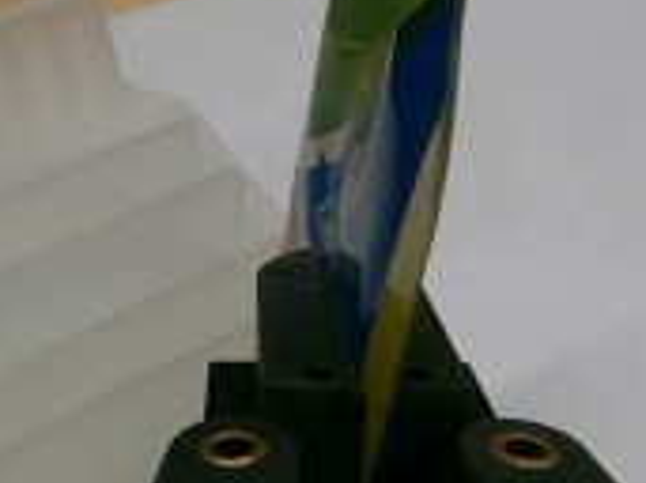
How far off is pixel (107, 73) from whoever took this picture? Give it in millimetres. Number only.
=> 257
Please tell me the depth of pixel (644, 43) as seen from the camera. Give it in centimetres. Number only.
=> 39.8
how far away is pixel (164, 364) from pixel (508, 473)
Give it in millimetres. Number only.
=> 153
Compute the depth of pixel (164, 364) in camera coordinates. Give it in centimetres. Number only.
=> 21.1
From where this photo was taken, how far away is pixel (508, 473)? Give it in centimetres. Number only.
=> 7.0
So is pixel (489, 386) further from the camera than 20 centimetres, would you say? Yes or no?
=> Yes
